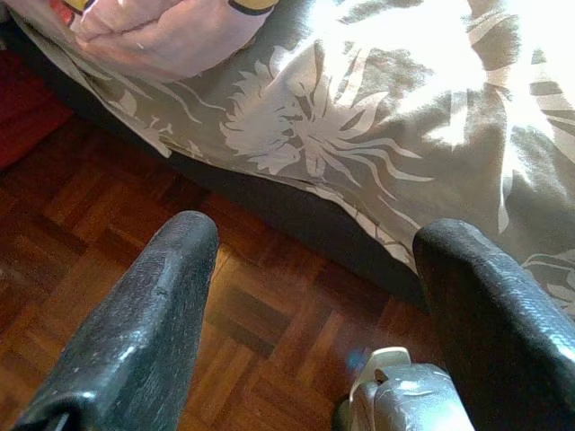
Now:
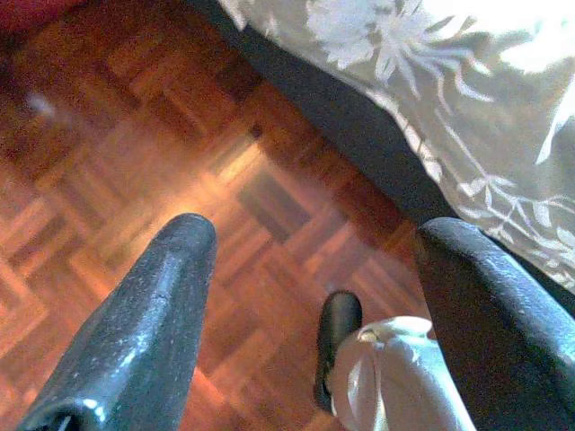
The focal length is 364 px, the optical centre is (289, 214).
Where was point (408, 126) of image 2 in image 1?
[358, 214]
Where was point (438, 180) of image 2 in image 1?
[407, 261]
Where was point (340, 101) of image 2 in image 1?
[285, 202]
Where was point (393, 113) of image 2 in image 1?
[339, 204]
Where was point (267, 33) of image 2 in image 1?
[193, 156]
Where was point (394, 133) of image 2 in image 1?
[348, 221]
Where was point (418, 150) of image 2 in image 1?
[376, 235]
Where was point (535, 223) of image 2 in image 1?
hidden
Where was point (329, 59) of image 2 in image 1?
[259, 167]
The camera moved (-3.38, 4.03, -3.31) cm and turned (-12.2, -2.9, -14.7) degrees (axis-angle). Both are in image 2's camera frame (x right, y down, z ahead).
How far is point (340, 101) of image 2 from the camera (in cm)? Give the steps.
Match in image 1: (285, 202)
Lens distortion: small
Without the rotation = (285, 202) rotated by (12.2, 2.9, 14.7) degrees = (317, 125)
Disparity in y = 125 − 101 = 24 px
Pixels from centre = 125 − 214 = -89 px
Depth = (focal length × move down − pixels from centre × move ahead) ÷ disparity = (364 × 4.03 − (-89) × (-3.31)) ÷ 24 = (1466.92 − 294.59) ÷ 24 = 1172.33 ÷ 24 = 48.8 cm
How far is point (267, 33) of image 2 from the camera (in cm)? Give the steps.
Match in image 1: (193, 156)
Lens distortion: small
Without the rotation = (193, 156) rotated by (12.2, 2.9, 14.7) degrees = (236, 52)
Disparity in x = 236 − 267 = -31 px
Pixels from centre = 236 − 289 = -53 px
Depth = (focal length × move right − pixels from centre × move ahead) ÷ disparity = (364 × (-3.38) − (-53) × (-3.31)) ÷ (-31) = (-1230.32 − 175.43) ÷ (-31) = -1405.75 ÷ (-31) = 45.3 cm
